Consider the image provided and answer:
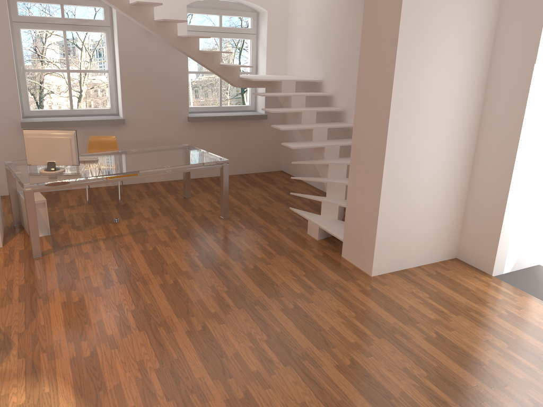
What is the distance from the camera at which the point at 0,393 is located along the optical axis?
2.84 m

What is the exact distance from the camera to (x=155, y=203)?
20.8 feet

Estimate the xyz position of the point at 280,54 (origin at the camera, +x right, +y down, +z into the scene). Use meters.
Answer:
(0.14, -2.43, 7.65)

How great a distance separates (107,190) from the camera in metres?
6.83

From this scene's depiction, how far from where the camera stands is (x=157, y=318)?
3.68m

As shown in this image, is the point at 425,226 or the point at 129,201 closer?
the point at 425,226

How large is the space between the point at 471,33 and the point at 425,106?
0.76 m

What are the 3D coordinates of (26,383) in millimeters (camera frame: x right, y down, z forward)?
(-1522, 1123, 2924)

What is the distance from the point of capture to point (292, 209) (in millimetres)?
5748

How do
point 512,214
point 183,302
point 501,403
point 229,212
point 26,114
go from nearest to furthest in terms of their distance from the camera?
1. point 501,403
2. point 183,302
3. point 512,214
4. point 229,212
5. point 26,114

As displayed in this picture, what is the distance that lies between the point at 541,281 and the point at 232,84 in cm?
464

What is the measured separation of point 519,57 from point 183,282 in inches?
140

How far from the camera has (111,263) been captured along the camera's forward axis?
4574 mm

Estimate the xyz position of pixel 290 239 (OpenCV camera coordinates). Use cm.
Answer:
(22, 40, 531)

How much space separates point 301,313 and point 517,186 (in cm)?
236

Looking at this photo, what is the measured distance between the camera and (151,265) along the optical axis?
14.9 feet

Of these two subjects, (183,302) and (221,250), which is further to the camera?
(221,250)

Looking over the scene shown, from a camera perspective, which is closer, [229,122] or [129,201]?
[129,201]

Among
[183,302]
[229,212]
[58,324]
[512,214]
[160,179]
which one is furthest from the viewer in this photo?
[160,179]

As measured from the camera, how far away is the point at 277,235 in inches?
213

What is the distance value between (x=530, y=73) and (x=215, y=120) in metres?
4.59

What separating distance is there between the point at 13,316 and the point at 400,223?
3.38 meters

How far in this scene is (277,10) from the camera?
292 inches
